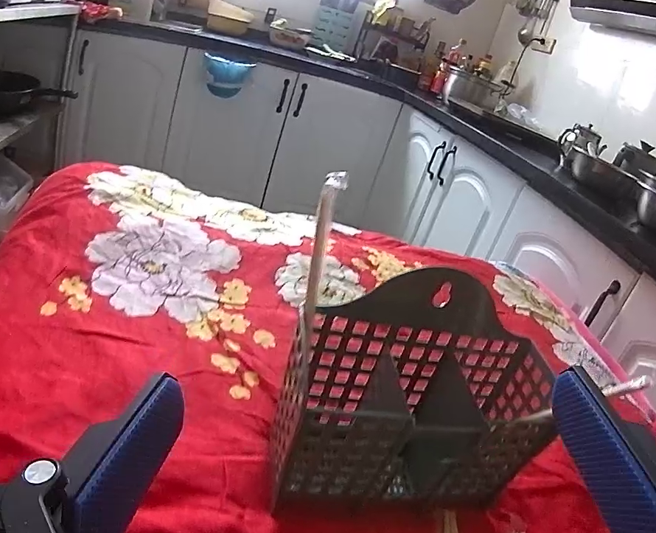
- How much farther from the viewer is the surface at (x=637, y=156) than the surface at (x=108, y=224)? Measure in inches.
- 22.4 in
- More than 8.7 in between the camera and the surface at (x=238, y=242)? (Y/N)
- Y
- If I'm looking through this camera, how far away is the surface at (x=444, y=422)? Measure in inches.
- 11.2 in
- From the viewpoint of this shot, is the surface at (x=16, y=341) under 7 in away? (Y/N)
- N
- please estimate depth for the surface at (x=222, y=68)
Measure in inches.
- 53.1 in
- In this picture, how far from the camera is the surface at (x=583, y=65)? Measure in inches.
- 56.7 in
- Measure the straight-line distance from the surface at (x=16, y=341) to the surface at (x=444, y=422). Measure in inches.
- 13.2 in
